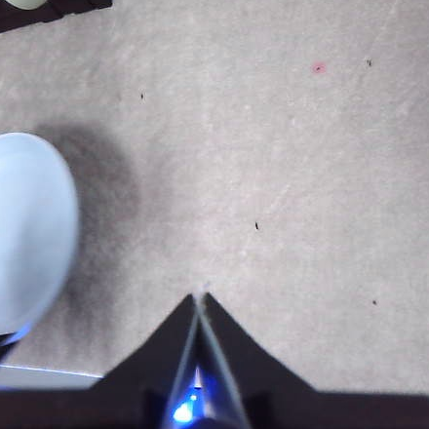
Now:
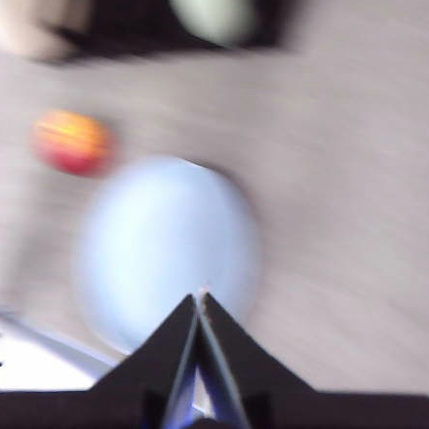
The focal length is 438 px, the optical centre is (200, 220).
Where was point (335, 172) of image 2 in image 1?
[165, 115]
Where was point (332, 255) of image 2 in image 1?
[181, 195]
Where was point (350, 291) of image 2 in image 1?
[203, 222]
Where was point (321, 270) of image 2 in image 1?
[174, 212]
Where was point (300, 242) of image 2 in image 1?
[150, 191]
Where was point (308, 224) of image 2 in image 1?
[153, 172]
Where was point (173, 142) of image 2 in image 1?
[3, 125]
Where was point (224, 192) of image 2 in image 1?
[68, 162]
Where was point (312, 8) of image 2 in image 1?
out of view
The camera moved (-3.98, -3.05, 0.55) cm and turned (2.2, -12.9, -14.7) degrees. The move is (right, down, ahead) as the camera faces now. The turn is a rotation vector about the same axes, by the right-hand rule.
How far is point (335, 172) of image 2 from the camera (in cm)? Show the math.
In image 1: (165, 115)
Lens distortion: small
With the camera's turn undone = (165, 115) rotated by (-2.2, 12.9, 14.7) degrees = (289, 138)
Shift in x = 289 - 335 = -46 px
Pixels from centre = 289 - 200 = 89 px
Depth = (focal length * move right - pixels from centre * move ahead) / shift = (438 * (-3.98) - 89 * 0.55) / (-46) = (-1743.24 - 48.95) / (-46) = -1792.19 / (-46) = 39.0 cm
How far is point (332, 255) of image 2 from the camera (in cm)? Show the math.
In image 1: (181, 195)
Lens distortion: small
With the camera's turn undone = (181, 195) rotated by (-2.2, 12.9, 14.7) degrees = (284, 220)
Shift in x = 284 - 332 = -48 px
Pixels from centre = 284 - 200 = 84 px
Depth = (focal length * move right - pixels from centre * move ahead) / shift = (438 * (-3.98) - 84 * 0.55) / (-48) = (-1743.24 - 46.2) / (-48) = -1789.44 / (-48) = 37.3 cm
